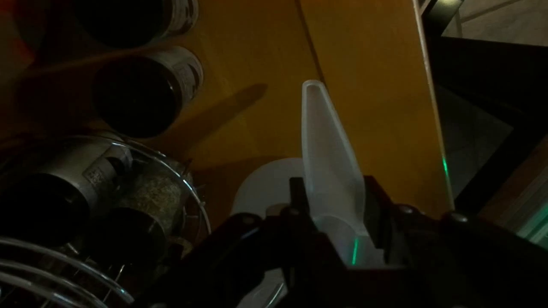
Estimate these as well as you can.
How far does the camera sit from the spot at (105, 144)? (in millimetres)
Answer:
233mm
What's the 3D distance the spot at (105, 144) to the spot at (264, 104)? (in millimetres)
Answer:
124mm
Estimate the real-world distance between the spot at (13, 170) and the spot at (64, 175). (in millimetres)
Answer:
74mm
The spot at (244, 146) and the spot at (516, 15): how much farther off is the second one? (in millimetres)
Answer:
662mm
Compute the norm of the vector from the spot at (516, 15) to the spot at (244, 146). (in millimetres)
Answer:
1074mm
